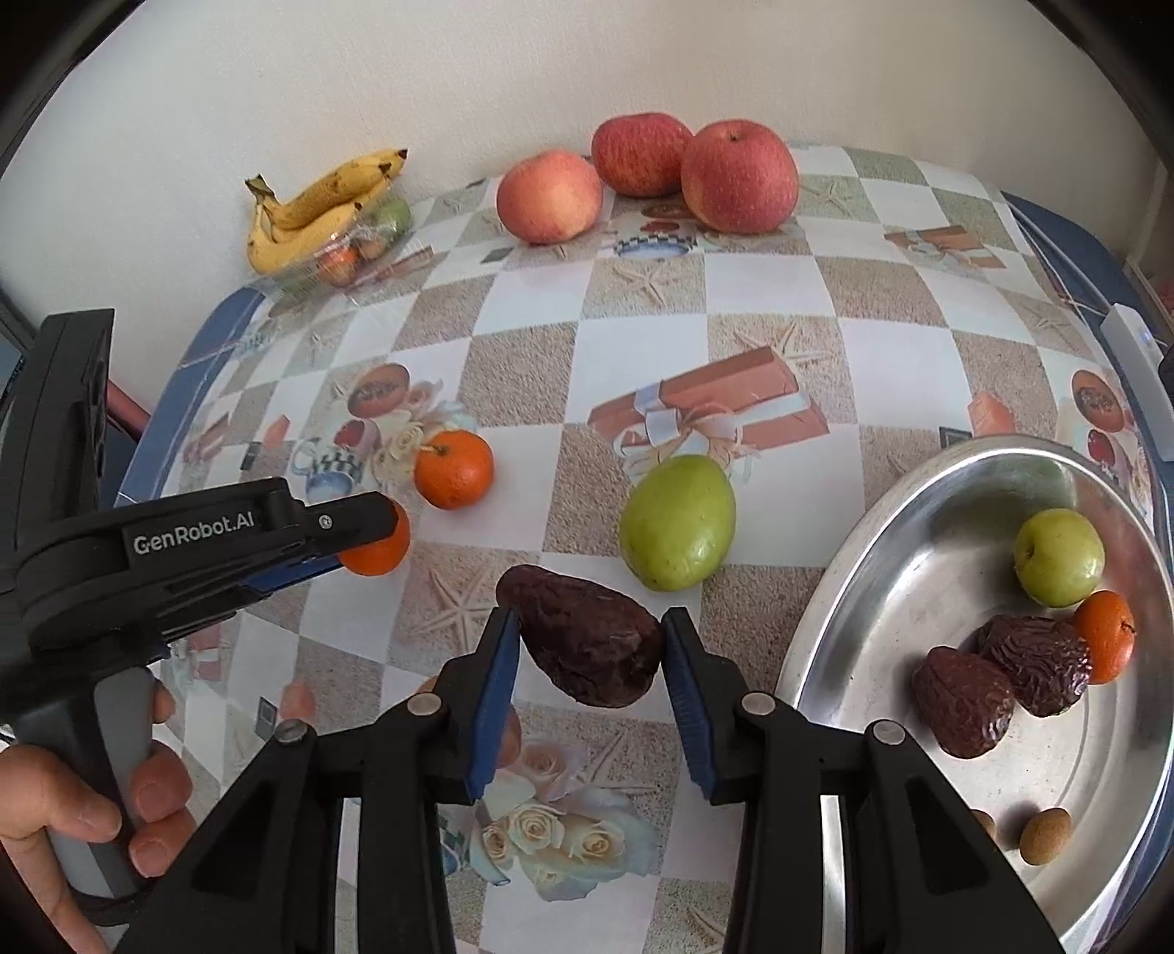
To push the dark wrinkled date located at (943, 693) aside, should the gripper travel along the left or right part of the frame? right
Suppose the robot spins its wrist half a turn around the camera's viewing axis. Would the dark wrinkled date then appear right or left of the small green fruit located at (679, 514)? left
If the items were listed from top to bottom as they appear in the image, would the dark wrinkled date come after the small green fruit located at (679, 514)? yes
